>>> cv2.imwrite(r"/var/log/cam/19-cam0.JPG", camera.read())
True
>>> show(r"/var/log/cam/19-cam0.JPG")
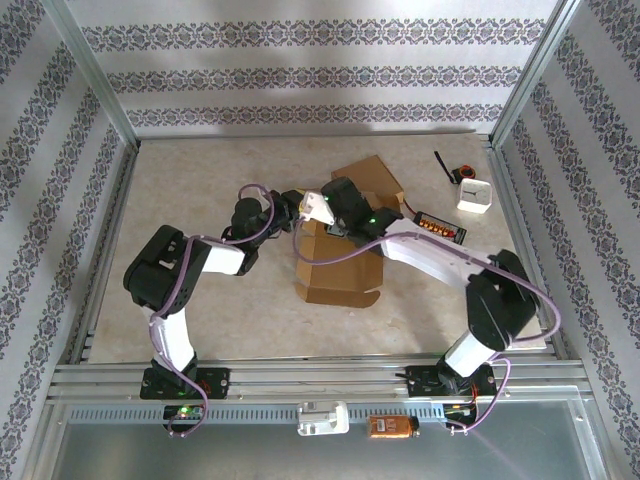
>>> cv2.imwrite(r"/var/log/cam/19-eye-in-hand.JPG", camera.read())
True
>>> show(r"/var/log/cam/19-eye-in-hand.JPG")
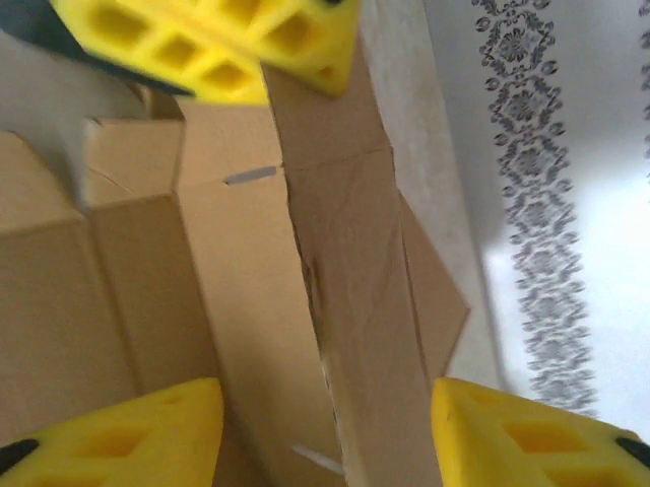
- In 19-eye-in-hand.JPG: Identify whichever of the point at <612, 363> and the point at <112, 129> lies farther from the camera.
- The point at <612, 363> is farther.
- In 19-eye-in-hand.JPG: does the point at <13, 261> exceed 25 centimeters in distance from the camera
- No
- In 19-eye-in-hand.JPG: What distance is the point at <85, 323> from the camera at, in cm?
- I'd say 19.0 centimeters.
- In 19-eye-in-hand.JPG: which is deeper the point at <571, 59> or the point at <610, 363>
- The point at <610, 363> lies farther out.
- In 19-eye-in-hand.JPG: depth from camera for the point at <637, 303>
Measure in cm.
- 41.3 centimeters, roughly.
